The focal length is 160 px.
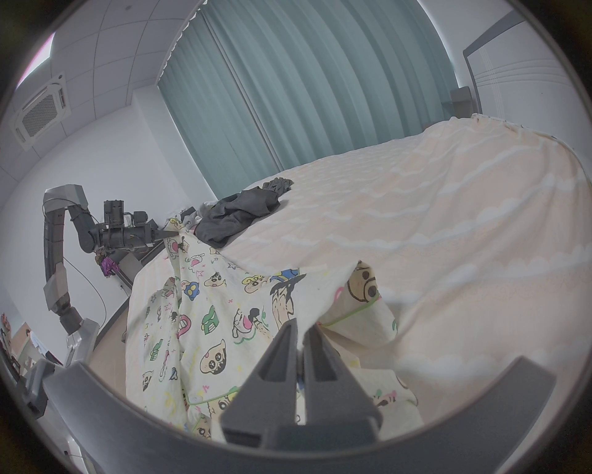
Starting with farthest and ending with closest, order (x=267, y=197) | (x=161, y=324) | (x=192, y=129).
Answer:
(x=192, y=129) → (x=267, y=197) → (x=161, y=324)

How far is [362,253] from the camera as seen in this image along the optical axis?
0.21 metres

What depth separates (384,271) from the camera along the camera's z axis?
0.17 m

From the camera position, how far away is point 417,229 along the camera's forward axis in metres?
0.18

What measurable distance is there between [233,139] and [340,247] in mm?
2084

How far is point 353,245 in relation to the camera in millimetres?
225

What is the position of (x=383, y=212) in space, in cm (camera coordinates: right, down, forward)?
(14.8, -4.3, 24.8)

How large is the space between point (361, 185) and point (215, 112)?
2148 millimetres

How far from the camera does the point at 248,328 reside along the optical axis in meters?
0.17

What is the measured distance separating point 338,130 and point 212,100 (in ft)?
5.17

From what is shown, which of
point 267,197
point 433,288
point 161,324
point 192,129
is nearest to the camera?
point 433,288

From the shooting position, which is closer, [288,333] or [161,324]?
[288,333]

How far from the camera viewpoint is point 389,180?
1.025ft

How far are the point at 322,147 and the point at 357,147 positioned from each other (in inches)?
12.66

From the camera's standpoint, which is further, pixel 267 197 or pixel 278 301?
pixel 267 197

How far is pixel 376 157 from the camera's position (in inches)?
22.95

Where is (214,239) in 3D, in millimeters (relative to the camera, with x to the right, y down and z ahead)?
(-244, 7, 447)

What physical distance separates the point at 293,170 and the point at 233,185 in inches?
56.45

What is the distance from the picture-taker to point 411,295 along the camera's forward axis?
12.3 cm

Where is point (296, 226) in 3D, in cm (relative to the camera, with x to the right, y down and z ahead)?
(0.2, -2.3, 35.7)

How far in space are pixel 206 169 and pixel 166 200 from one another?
812 millimetres

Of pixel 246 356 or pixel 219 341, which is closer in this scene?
pixel 246 356

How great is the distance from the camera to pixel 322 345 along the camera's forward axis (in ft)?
0.21
